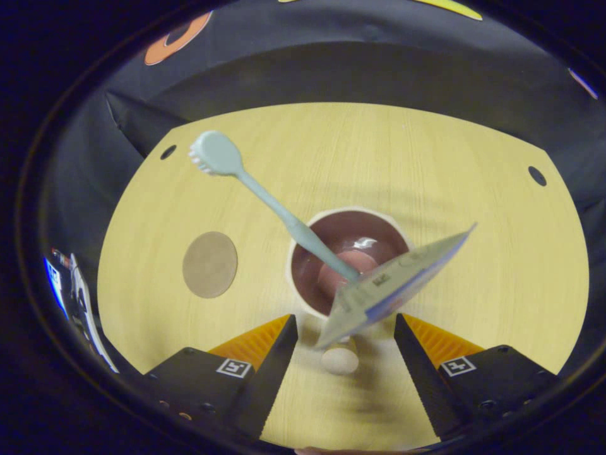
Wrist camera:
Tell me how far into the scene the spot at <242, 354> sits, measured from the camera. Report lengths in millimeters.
Around 87 mm.

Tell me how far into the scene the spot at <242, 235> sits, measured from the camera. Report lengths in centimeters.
It's 25.2 cm away.

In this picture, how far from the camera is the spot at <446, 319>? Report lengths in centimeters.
That's 15.4 cm.

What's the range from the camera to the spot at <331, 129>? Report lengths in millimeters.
The spot at <331, 129> sits about 311 mm away.

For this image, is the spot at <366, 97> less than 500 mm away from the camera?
yes

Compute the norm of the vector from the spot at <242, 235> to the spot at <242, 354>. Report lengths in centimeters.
I get 18.2 cm.

